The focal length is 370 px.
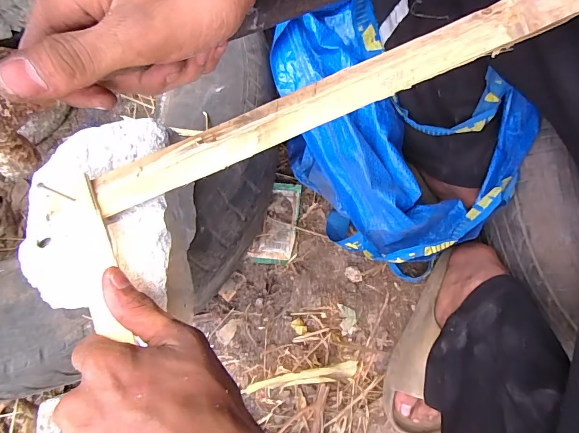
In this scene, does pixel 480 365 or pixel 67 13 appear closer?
pixel 67 13

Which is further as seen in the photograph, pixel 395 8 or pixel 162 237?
pixel 395 8

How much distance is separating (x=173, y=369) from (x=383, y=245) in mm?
333

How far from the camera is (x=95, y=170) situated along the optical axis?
272 millimetres

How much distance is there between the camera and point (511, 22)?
0.24 metres

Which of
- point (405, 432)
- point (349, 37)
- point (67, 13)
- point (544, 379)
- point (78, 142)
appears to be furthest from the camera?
point (405, 432)

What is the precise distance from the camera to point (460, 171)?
0.47 m

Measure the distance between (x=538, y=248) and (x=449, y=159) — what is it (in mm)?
143

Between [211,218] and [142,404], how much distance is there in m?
0.19

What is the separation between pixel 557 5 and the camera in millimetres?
237

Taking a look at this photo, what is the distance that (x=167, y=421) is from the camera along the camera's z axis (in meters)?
0.17

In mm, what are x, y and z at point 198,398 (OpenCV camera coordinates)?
(-46, 93, 187)

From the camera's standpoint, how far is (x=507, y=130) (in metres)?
0.45

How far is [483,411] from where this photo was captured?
1.189 ft

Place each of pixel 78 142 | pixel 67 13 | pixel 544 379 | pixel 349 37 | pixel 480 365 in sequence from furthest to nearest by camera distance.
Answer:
1. pixel 349 37
2. pixel 480 365
3. pixel 544 379
4. pixel 78 142
5. pixel 67 13

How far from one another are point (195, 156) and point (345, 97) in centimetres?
10.7

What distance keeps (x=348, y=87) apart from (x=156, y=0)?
12.8cm

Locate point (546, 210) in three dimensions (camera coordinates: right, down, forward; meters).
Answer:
(0.287, -0.006, 0.411)

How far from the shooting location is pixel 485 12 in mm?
244

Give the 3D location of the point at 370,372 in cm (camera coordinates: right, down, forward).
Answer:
(11.3, 21.8, 51.7)

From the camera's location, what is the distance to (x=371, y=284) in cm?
54.0

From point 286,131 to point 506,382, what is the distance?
30.6 cm

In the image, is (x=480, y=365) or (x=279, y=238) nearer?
(x=480, y=365)
